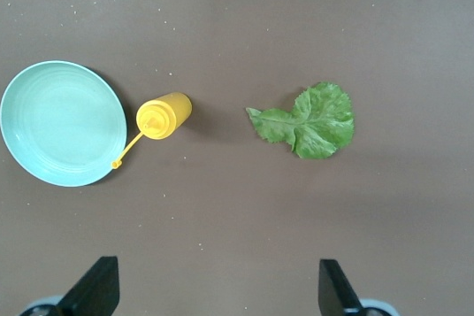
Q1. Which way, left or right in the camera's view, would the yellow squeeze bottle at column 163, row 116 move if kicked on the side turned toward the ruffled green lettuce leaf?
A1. Left.

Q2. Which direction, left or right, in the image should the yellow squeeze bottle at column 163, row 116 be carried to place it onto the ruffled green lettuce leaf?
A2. Right.

